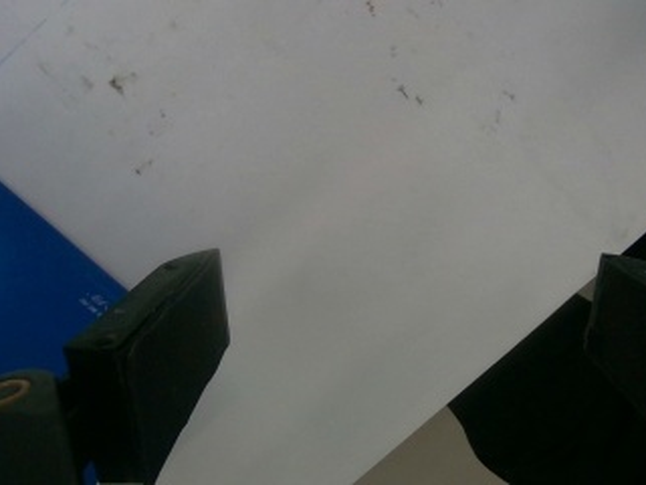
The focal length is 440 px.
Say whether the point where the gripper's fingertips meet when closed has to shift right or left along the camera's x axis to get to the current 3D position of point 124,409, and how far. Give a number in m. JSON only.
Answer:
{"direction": "left", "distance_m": 0.047}

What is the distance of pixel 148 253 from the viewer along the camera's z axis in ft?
0.80

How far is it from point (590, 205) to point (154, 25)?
25.7cm

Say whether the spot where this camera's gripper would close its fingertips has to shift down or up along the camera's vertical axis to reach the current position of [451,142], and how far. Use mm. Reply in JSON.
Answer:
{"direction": "up", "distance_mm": 63}

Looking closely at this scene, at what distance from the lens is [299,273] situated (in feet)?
0.81

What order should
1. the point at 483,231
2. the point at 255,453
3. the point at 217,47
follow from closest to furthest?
the point at 217,47 → the point at 483,231 → the point at 255,453

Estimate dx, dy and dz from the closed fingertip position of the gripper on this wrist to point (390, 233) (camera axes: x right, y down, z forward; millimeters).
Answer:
(19, -13, 134)

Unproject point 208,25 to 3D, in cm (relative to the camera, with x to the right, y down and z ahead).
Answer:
(-5.6, -10.7, 22.1)

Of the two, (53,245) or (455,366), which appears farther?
(455,366)

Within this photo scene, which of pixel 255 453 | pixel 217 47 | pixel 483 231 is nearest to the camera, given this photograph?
pixel 217 47

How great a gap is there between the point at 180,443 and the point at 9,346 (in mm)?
130

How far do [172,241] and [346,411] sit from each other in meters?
0.14

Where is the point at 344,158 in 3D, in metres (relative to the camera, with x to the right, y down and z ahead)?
(0.012, -0.045, 0.237)

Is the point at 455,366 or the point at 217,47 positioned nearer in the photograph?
the point at 217,47

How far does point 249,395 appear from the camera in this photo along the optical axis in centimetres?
26.2

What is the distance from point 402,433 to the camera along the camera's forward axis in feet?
0.89

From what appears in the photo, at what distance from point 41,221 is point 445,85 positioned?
0.723 ft

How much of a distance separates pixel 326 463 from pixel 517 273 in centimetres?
16.7

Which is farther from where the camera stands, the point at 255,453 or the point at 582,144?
the point at 255,453

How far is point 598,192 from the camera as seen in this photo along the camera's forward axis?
24.6cm

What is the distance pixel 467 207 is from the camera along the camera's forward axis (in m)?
0.24

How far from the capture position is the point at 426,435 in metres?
0.94

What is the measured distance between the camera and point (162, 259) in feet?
0.80

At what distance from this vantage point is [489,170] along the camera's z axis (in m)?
0.24

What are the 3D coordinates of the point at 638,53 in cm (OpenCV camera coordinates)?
(17.9, -10.7, 23.1)

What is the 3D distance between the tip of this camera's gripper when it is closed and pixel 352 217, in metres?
0.13

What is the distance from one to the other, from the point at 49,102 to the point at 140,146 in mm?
46
